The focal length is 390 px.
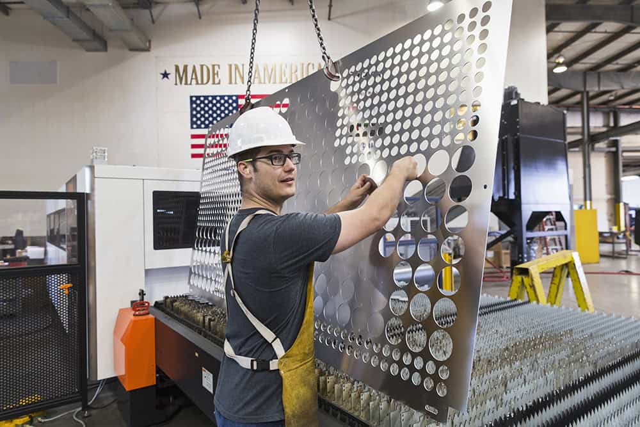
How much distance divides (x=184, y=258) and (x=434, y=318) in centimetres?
260

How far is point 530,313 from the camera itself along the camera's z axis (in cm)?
215

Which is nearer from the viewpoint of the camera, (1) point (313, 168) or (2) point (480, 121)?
(2) point (480, 121)

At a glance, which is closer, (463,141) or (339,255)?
(463,141)

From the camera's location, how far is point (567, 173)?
3.47m

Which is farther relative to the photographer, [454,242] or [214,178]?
[454,242]

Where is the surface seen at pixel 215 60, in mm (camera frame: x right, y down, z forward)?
(-1834, -2681, 6844)

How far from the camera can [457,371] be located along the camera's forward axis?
3.26 ft

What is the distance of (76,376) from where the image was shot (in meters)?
2.82

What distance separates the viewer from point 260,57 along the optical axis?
6.87 metres

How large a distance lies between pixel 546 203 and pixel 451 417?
299cm

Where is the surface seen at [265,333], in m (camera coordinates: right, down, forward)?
(-0.16, 0.35, 1.13)

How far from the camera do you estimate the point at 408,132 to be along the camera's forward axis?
4.10 ft

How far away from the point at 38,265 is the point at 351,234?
262 centimetres

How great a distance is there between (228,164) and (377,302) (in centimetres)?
155

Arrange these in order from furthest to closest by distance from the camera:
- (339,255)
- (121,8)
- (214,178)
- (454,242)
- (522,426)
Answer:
(454,242) > (121,8) > (214,178) > (339,255) > (522,426)

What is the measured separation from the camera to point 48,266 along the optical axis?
2.71 metres

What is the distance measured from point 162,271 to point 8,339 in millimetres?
1060

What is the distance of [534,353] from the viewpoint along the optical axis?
1.51m

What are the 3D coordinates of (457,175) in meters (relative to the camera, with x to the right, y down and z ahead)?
(0.37, -0.10, 1.06)

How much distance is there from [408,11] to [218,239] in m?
6.13

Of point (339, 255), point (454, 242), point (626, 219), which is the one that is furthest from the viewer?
point (626, 219)

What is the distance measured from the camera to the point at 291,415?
1.11 meters
